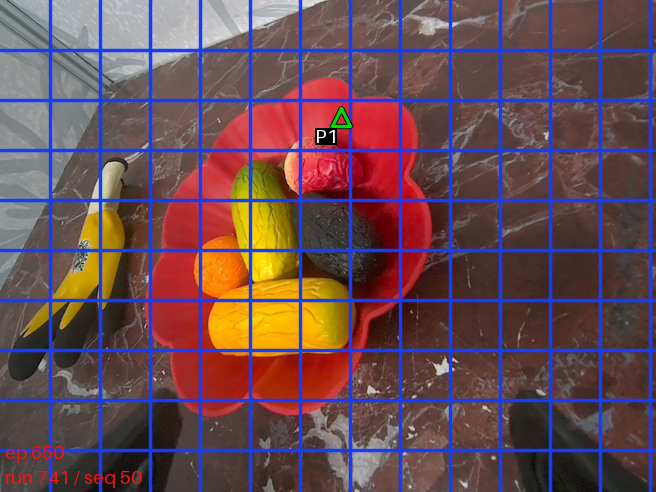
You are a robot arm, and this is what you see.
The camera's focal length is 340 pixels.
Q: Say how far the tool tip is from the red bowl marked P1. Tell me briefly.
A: It measures 234 mm.
